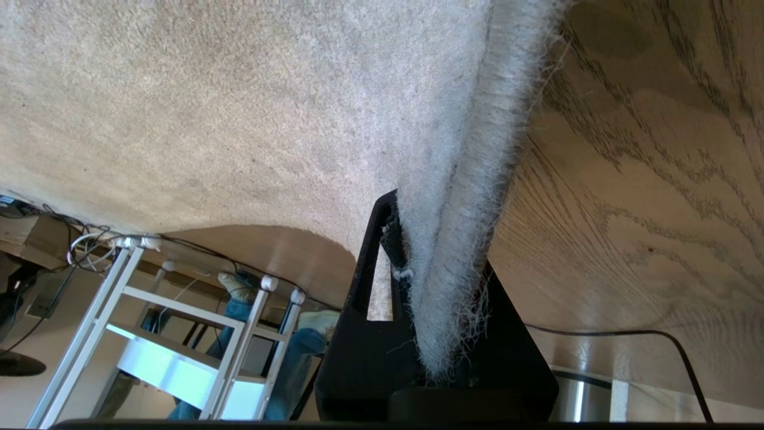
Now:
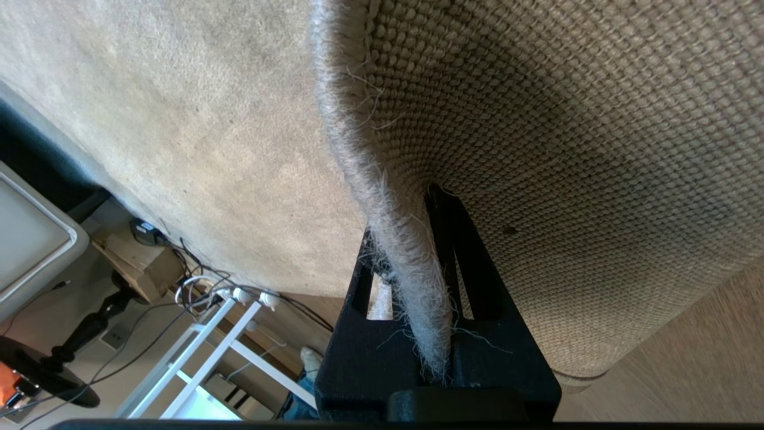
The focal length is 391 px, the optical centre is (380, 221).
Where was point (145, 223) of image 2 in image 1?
[4, 197]
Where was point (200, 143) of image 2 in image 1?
out of view
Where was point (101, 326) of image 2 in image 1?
[17, 303]
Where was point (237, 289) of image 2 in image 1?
[127, 238]
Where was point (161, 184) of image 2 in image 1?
out of view
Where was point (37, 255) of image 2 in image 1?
out of view
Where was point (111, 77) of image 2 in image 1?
out of view
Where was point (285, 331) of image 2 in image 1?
[197, 263]
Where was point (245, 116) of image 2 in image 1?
out of view
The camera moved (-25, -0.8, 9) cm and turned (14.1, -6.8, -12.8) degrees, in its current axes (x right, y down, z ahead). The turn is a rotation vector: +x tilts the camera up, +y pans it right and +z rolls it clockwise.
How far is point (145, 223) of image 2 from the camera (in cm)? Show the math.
Same point in image 1: (4, 197)
Lens distortion: small
With the camera's turn undone = (4, 197) rotated by (-14.1, 6.8, 12.8) degrees = (90, 221)
Disparity in x = 90 − 145 = -55 px
Pixels from centre = 90 − 380 = -290 px
Depth = (focal length × move right − pixels from centre × move ahead) ÷ disparity = (391 × (-25) − (-290) × 9) ÷ (-55) = (-9775 − (-2610)) ÷ (-55) = -7165 ÷ (-55) = 130.3 cm
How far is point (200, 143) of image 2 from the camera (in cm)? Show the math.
Same point in image 1: out of view, so can't triangulate
Depth by eye ≈ 57.6 cm
